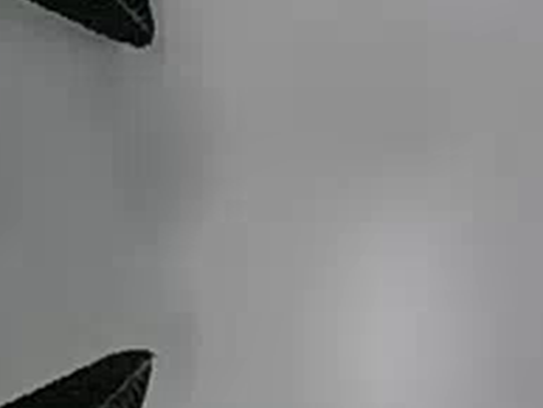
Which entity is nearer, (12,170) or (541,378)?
(12,170)

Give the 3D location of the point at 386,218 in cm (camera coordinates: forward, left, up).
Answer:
(30.4, -5.9, -0.7)

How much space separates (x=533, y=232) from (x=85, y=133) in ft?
0.75

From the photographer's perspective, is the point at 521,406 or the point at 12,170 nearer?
the point at 12,170

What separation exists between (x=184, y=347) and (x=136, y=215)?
7.6 centimetres

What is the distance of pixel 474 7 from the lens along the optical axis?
0.27 metres

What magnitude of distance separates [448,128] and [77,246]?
0.17 metres

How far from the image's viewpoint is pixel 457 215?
0.31 m

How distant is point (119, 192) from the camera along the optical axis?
27.6 cm

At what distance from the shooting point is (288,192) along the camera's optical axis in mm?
294

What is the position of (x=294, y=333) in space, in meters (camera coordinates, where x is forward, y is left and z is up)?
(0.326, -0.013, -0.068)

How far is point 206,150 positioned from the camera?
27.8 centimetres

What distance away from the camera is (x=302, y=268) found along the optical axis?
0.31 meters

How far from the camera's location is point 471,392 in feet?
1.17

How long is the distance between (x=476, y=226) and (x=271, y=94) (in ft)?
0.42

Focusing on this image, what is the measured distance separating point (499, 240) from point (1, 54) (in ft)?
0.80

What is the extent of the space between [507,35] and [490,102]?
0.03 metres

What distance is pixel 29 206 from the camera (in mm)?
270

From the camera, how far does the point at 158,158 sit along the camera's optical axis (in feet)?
0.90

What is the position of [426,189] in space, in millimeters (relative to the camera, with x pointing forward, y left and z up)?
(299, -78, 7)
